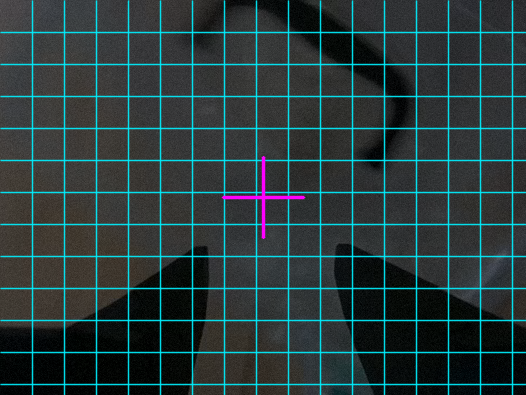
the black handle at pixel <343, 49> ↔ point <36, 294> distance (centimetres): 39.3
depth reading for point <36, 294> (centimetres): 36.5
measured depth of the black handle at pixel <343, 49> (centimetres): 30.6
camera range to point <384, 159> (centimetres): 31.4
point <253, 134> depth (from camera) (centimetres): 32.2
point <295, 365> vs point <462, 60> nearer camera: point <462, 60>
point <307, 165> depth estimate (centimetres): 32.1
